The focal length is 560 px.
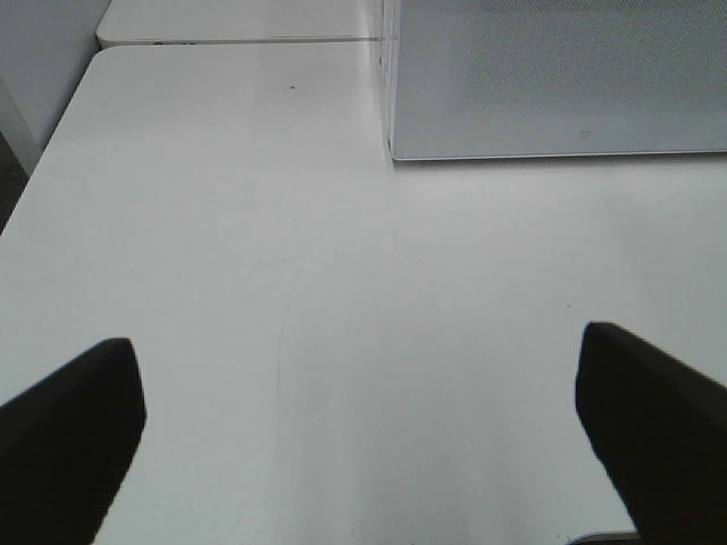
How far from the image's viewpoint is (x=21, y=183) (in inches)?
23.14

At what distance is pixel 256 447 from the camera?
1.161 feet

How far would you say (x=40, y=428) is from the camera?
0.282 feet

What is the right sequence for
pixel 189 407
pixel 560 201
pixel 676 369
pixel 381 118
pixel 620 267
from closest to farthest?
1. pixel 676 369
2. pixel 189 407
3. pixel 620 267
4. pixel 560 201
5. pixel 381 118

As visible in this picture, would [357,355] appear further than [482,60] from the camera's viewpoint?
No

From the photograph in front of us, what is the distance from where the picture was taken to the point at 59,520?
9.1 centimetres

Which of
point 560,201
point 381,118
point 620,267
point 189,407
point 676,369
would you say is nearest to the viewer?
point 676,369

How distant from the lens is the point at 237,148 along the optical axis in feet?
1.826

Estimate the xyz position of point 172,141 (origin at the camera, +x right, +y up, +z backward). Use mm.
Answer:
(-190, 107, -565)

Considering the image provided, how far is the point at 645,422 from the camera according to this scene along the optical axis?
0.098 m

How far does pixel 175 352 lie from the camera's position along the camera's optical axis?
40.1 centimetres

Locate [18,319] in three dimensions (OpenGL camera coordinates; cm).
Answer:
(-25.5, -5.4, -42.2)

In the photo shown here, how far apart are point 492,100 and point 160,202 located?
303mm

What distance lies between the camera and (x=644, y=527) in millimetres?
100

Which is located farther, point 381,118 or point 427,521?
point 381,118

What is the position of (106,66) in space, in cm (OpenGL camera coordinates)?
(-29.8, 21.2, -66.0)

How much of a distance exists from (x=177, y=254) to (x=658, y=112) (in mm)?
426

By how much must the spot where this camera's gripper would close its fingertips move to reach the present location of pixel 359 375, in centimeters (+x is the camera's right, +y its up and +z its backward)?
(-0.1, -5.6, -26.6)

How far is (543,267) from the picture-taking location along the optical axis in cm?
44.7

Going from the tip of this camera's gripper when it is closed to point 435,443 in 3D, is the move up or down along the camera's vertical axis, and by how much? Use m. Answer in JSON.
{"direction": "down", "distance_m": 0.092}

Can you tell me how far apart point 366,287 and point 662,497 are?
34.6 cm

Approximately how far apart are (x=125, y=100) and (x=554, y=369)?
51.2cm

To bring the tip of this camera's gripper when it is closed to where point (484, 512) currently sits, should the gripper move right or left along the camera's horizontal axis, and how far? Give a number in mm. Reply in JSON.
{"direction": "right", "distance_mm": 71}

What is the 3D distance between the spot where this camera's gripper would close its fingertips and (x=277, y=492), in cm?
24.8

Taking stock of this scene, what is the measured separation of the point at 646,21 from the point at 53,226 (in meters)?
0.506

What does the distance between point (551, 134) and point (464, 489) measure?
316 mm

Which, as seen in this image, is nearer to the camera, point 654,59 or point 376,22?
point 654,59
